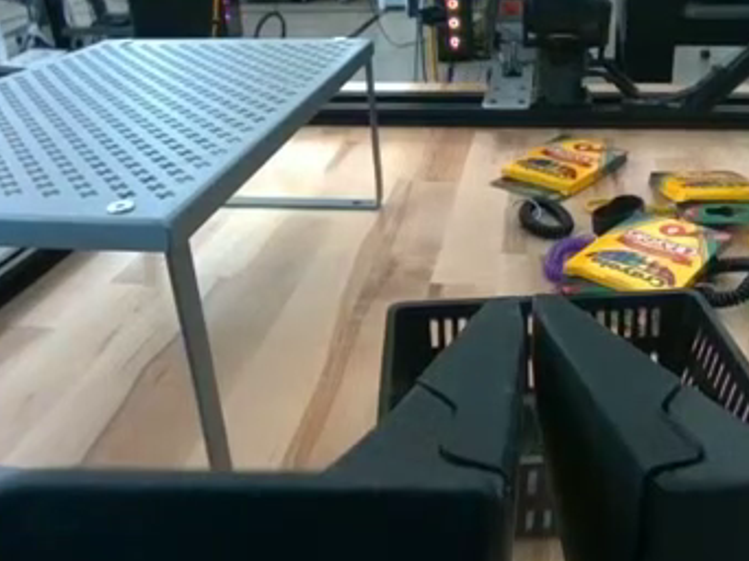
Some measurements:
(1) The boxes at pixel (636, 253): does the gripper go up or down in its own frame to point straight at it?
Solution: down
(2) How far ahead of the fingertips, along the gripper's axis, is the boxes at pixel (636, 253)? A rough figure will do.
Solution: about 32 cm
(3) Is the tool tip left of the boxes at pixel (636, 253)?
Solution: yes
